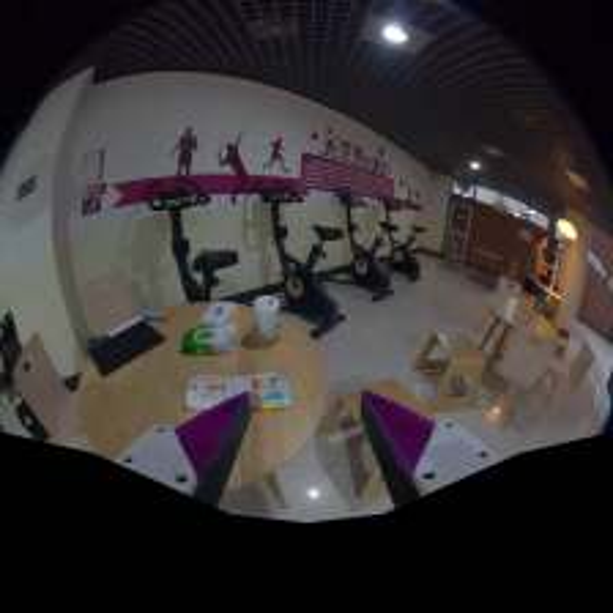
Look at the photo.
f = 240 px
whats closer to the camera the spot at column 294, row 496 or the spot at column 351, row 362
spot at column 294, row 496
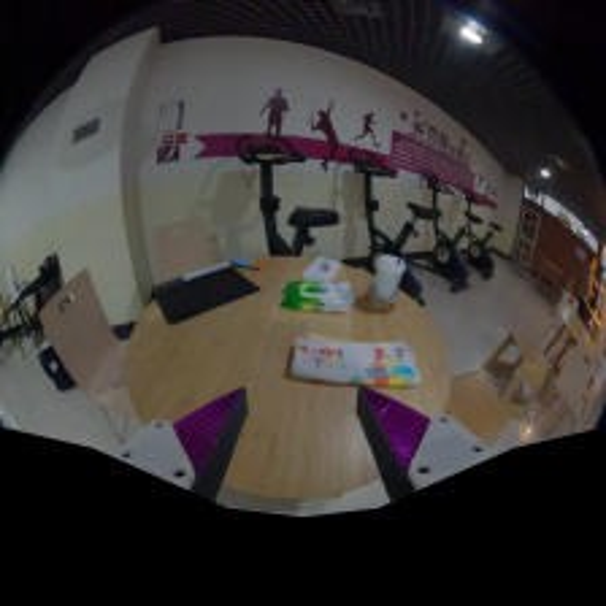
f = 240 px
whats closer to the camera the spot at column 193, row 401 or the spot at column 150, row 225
spot at column 193, row 401
